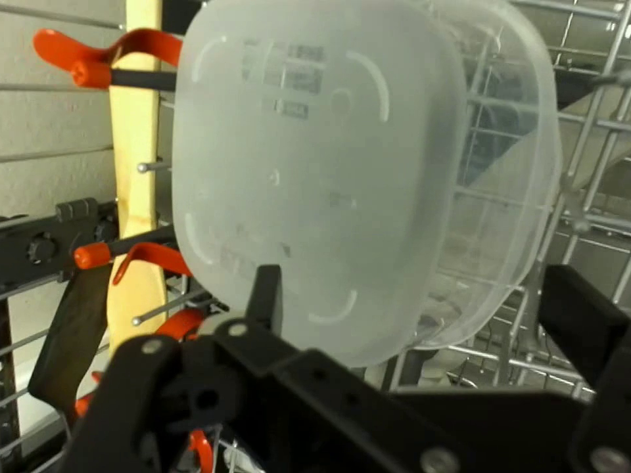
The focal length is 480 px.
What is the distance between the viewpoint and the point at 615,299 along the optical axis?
0.786 feet

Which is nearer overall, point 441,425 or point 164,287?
point 441,425

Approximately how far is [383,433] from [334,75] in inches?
4.91

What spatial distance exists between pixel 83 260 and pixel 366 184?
0.145 meters

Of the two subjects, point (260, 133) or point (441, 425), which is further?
point (260, 133)

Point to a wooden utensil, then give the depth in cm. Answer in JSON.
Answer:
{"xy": [136, 157], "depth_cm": 32.6}

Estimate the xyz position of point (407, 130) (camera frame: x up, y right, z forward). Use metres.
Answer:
(0.034, 0.029, 0.154)

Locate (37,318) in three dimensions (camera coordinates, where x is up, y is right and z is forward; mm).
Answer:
(-61, -204, 357)

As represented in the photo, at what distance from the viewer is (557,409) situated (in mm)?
92

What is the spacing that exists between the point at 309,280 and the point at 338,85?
74 millimetres

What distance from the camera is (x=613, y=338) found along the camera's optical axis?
124mm

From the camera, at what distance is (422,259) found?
0.165m

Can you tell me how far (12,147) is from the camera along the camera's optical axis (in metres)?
0.424

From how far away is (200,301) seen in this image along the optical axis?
326mm

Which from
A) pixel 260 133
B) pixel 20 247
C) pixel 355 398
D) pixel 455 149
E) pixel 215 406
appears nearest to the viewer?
pixel 355 398

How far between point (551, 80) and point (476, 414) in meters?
0.144

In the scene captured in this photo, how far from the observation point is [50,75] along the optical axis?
0.429 metres

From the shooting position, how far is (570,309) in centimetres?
14.1

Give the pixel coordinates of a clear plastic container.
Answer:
[320, 177]
